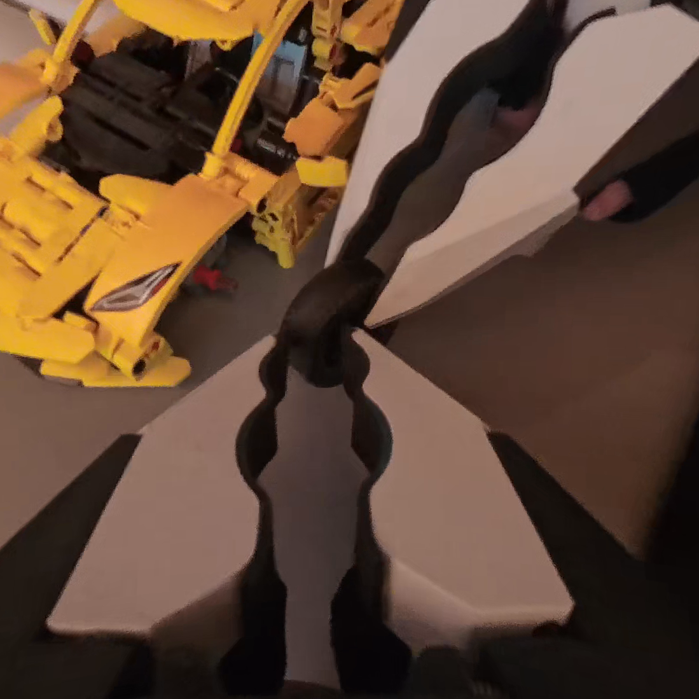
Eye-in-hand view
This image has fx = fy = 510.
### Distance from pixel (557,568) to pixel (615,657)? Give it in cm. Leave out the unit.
1.2

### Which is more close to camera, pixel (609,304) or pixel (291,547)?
pixel (291,547)

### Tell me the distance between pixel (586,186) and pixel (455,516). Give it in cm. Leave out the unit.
9.0

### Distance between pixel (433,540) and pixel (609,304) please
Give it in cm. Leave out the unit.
15.5

